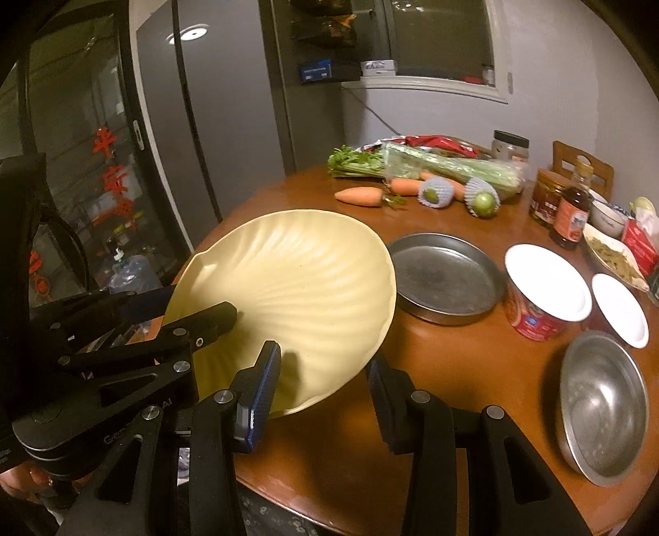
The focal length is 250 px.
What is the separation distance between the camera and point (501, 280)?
224 millimetres

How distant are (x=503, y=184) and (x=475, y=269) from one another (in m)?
0.235

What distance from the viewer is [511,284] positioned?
19.3cm

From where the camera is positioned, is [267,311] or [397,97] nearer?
[267,311]

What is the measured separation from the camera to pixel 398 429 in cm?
6.6

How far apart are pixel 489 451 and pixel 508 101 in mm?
1517

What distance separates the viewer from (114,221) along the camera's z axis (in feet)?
3.676

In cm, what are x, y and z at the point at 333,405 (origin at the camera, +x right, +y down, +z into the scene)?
(0.6, 9.2, 17.5)

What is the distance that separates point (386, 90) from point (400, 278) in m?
1.317

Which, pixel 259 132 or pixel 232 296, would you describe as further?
pixel 259 132

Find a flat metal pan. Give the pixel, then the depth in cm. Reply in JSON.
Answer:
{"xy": [445, 276], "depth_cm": 26.3}

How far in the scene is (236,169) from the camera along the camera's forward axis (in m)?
0.986

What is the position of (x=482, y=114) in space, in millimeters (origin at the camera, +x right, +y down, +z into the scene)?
(820, -876, 917)

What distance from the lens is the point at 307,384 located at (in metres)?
0.118

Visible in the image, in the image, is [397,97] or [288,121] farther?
[397,97]

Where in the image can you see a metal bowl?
(601, 404)

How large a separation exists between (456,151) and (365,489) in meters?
0.558

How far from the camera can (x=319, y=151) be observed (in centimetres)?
111.7

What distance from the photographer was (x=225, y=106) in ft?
2.579
